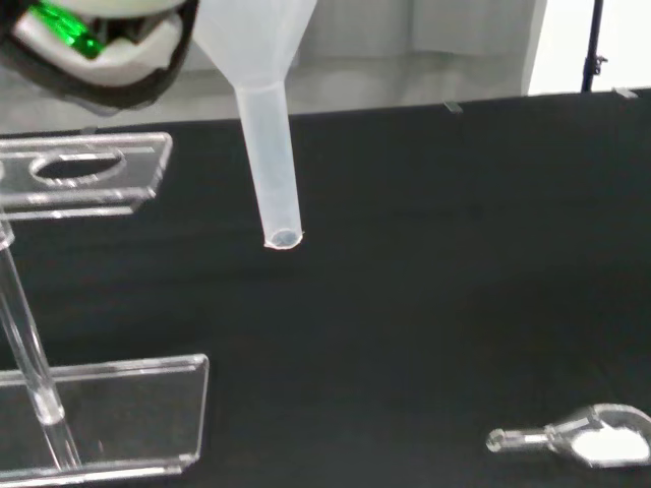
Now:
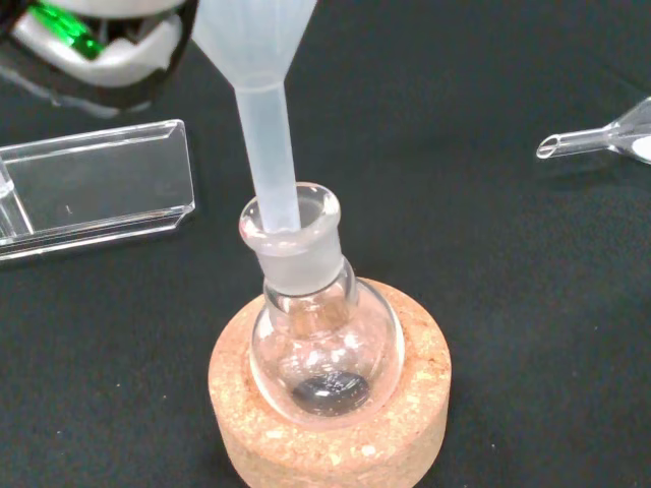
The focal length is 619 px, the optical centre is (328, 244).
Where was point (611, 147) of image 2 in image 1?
[552, 448]
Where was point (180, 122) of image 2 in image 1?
[206, 358]
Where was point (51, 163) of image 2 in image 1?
[96, 387]
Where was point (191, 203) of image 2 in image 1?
[196, 453]
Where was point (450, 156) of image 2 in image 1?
[419, 425]
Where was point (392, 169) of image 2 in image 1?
[368, 433]
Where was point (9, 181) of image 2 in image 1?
[60, 406]
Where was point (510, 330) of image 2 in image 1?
out of view
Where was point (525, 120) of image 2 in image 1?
[491, 393]
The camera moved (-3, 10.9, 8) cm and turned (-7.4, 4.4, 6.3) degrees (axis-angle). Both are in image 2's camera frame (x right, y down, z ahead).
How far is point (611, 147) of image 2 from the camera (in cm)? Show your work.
Same point in image 1: (552, 448)
Lens distortion: small
With the camera's turn undone = (552, 448) rotated by (7.4, -4.4, -6.3) degrees = (509, 337)
Disparity in y = 337 - 147 = 190 px
Pixels from centre = 337 - 244 = 93 px
Depth = (focal length · move down - pixels from centre · move ahead) / disparity = (619 · 10.9 - 93 · 8) / 190 = (6747.1 - 744) / 190 = 6003.1 / 190 = 31.6 cm
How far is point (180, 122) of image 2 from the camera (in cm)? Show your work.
Same point in image 1: (206, 358)
Lens distortion: small
With the camera's turn undone = (206, 358) rotated by (7.4, -4.4, -6.3) degrees = (167, 293)
Disparity in y = 293 - 122 = 171 px
Pixels from centre = 293 - 244 = 49 px
Depth = (focal length · move down - pixels from centre · move ahead) / disparity = (619 · 10.9 - 49 · 8) / 171 = (6747.1 - 392) / 171 = 6355.1 / 171 = 37.2 cm
